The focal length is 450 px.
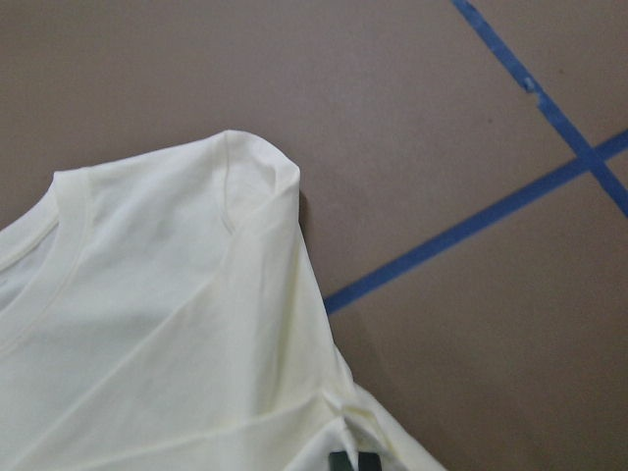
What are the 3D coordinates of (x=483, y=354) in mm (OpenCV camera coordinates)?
(92, 66, 248)

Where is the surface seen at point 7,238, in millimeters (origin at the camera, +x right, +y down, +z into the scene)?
(-224, 4, 329)

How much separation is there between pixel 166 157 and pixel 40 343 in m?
0.15

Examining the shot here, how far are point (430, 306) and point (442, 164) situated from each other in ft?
0.29

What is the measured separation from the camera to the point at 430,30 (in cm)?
31.3

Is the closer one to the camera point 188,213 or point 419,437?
point 419,437

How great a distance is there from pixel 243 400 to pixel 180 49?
263 mm

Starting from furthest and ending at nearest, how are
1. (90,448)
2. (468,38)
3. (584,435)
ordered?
(468,38) > (90,448) > (584,435)

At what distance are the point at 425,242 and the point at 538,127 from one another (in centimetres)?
10.1

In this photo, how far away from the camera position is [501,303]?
0.25 m

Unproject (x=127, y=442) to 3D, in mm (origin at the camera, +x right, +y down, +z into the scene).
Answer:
(-111, 122, 266)

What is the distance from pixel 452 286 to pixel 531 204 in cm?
6.7

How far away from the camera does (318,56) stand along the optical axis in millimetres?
325

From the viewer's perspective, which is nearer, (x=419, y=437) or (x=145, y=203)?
(x=419, y=437)

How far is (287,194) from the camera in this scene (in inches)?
11.03

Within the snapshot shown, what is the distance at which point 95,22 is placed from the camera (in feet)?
1.23

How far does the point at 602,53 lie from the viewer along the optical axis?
285 mm

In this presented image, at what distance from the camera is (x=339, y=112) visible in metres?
0.31

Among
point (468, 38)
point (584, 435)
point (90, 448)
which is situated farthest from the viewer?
point (468, 38)

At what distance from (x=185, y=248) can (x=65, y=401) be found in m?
0.12

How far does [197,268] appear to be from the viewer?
11.31 inches

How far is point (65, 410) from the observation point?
0.28m

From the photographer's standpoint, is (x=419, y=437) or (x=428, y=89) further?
(x=428, y=89)
